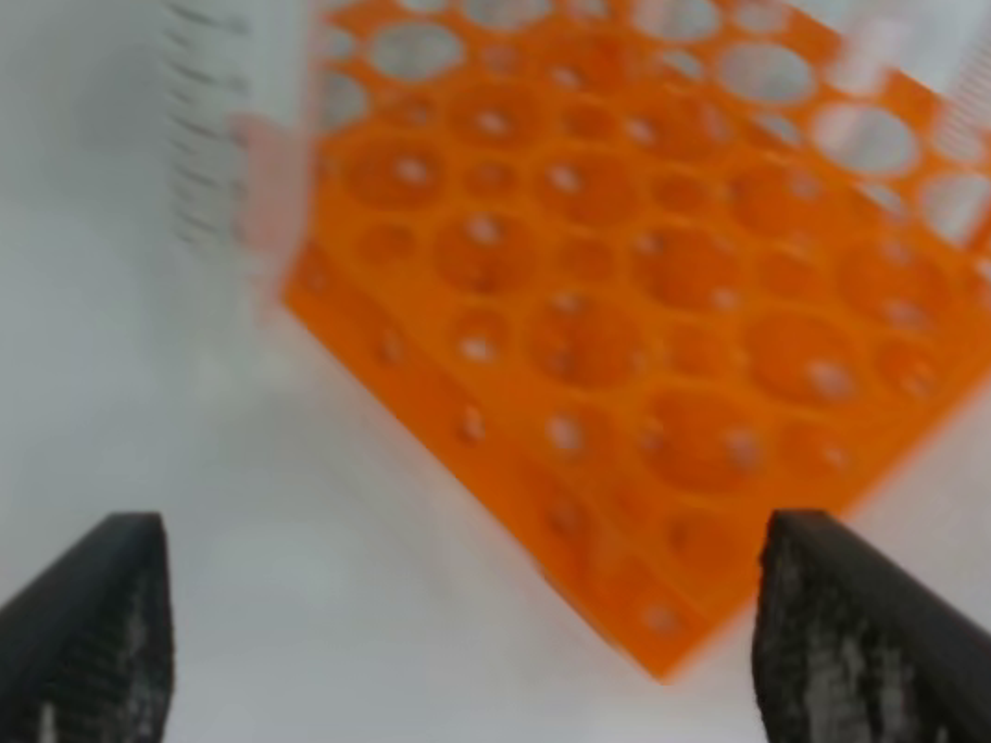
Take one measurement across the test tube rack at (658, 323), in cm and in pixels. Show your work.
Actual span ≈ 17.6 cm
Edges: (413, 432), (833, 32)
Span in pixels = √((833 − 413)² + (432 − 32)²) = 580 px
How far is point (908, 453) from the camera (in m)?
0.278
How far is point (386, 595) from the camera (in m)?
0.295
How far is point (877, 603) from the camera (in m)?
0.095
